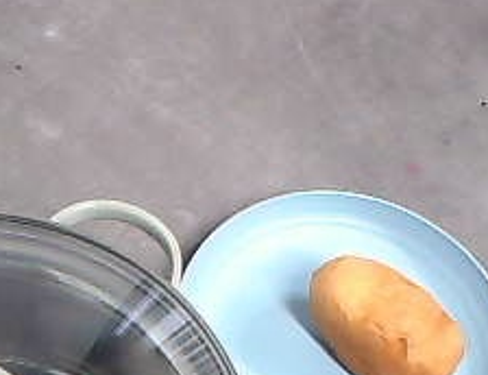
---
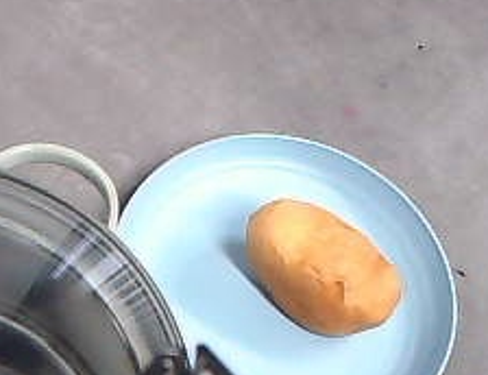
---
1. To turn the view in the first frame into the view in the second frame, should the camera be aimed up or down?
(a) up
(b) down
(b) down
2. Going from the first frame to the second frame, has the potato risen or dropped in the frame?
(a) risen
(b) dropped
(a) risen
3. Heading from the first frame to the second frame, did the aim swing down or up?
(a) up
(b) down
(b) down
